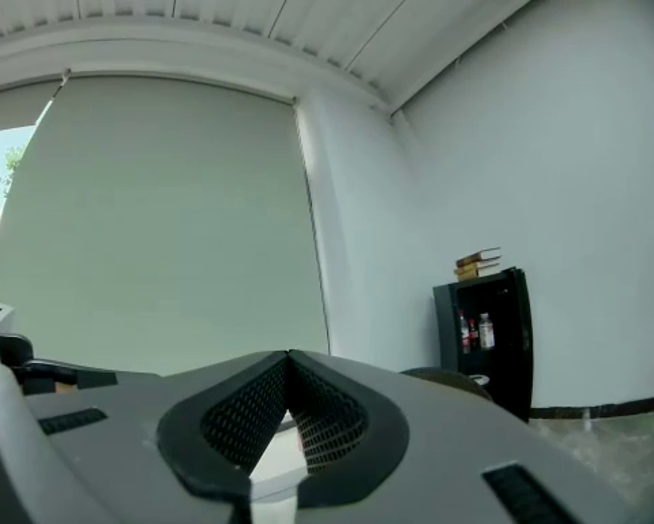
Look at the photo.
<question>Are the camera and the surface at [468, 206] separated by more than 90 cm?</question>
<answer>Yes.</answer>
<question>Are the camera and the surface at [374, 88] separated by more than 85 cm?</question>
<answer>Yes.</answer>
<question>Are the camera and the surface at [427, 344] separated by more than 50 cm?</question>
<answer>Yes.</answer>
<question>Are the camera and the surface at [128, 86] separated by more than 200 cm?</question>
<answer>No.</answer>
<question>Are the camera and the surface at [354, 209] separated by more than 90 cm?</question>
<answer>Yes.</answer>
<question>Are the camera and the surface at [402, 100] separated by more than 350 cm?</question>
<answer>No.</answer>
